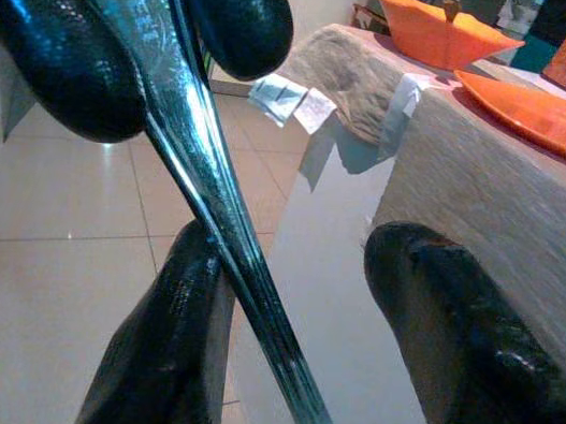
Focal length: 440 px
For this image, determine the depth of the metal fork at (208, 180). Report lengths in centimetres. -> Approx. 7.8 centimetres
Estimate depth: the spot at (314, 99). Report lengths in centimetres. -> Approx. 62.6 centimetres
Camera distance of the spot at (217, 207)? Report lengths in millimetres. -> Approx. 78 millimetres
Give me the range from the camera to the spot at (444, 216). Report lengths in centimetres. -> Approx. 43.2 centimetres
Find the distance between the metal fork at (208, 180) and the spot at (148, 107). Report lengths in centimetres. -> Approx. 1.7 centimetres
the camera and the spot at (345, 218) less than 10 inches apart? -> No
